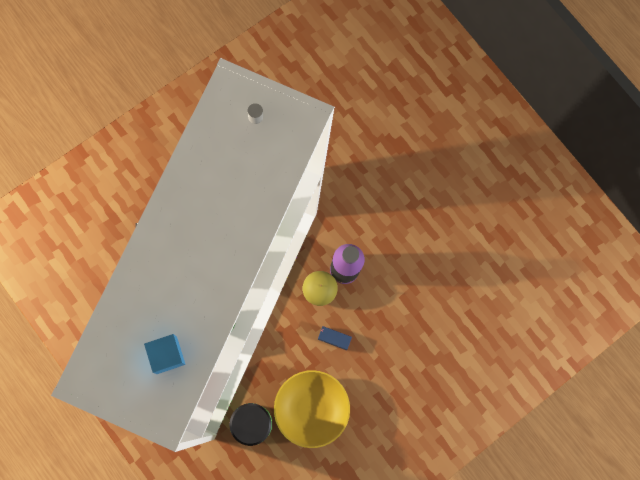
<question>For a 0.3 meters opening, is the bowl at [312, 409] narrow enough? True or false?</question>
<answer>True.</answer>
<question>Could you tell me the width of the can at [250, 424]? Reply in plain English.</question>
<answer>The physical width of the can at [250, 424] comes out to 0.07 meters.</answer>
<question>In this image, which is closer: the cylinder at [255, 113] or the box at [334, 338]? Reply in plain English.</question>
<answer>Comparing how far the cylinder at [255, 113] and the box at [334, 338] are from the camera, the nearer is the cylinder.</answer>
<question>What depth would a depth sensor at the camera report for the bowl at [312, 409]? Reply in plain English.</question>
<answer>Measured from the camera, the bowl at [312, 409] is 1.59 meters away.</answer>
